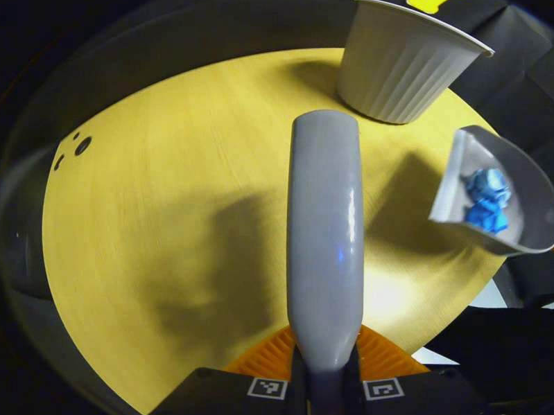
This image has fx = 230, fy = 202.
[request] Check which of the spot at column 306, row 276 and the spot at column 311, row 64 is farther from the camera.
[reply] The spot at column 311, row 64.
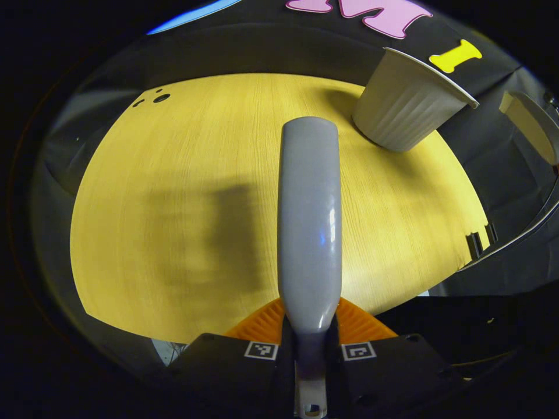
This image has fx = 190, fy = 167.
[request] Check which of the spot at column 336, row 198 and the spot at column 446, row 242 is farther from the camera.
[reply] The spot at column 446, row 242.
